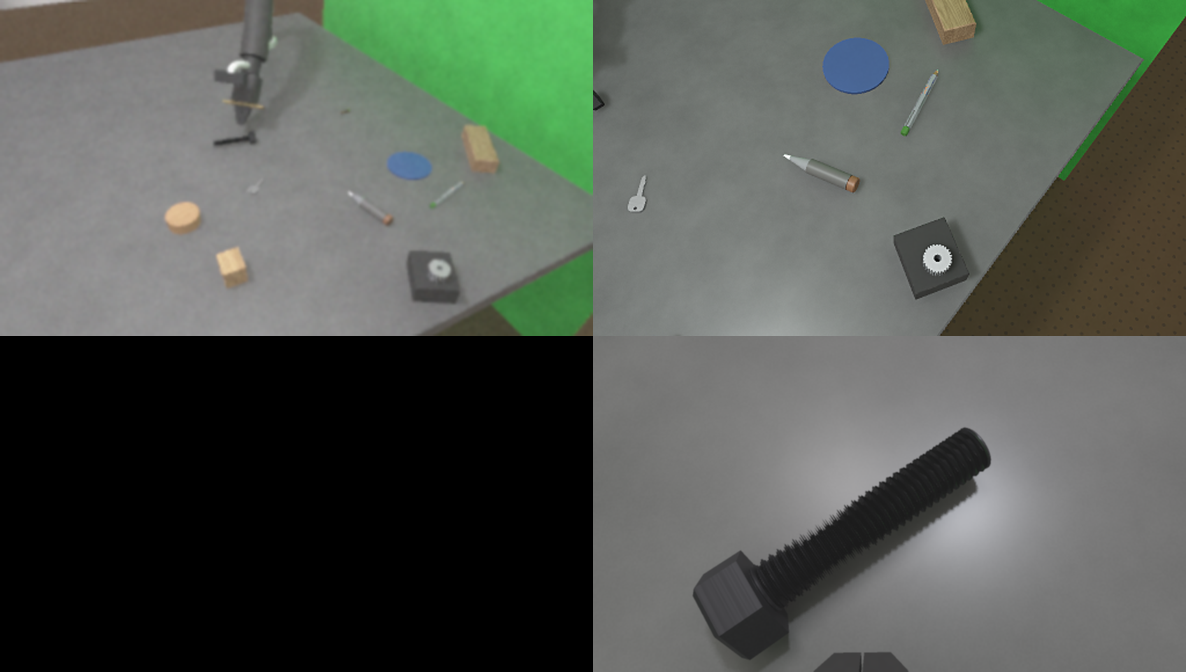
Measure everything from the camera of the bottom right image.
Compare the depth of the bolt @ (x=768, y=587) and point (x=936, y=407). Which is farther?
(A) the bolt @ (x=768, y=587) (B) point (x=936, y=407)
Answer: (B) point (x=936, y=407)
Along the camera's depth axis, how much farther is point (x=1118, y=450) than point (x=952, y=662)?
(A) 2.3 cm (B) 1.2 cm
Answer: (A) 2.3 cm
Find the distance between point (x=859, y=422) and the camera.
(A) 27.2 cm (B) 14.8 cm (C) 92.8 cm (D) 50.3 cm
Answer: (B) 14.8 cm
Not the pixel distance, the real one: how far is point (x=936, y=407) from the bolt @ (x=768, y=587)?
(A) 4.0 cm (B) 8.7 cm
Answer: (B) 8.7 cm
What's the camera's distance to point (x=768, y=478)?
(A) 14.1 cm (B) 23.6 cm
Answer: (A) 14.1 cm
How far is it from point (x=1082, y=514) over to point (x=1087, y=553)?
Answer: 1.3 cm
